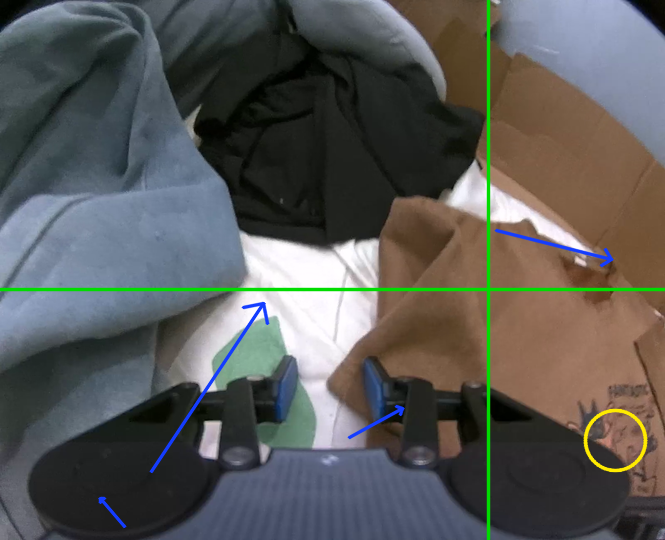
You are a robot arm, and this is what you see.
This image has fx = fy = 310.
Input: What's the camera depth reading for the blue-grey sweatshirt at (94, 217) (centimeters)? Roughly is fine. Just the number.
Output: 10
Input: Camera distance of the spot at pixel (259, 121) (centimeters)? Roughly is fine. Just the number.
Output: 21
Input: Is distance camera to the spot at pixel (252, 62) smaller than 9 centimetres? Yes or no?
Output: no
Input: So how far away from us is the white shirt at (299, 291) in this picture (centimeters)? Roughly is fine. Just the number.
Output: 18
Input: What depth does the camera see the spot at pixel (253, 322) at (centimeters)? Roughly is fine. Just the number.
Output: 16
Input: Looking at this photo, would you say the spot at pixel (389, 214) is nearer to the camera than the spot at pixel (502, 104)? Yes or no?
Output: yes
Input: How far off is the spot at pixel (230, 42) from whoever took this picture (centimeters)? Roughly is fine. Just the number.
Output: 20
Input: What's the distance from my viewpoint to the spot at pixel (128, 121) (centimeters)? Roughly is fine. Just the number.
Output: 16
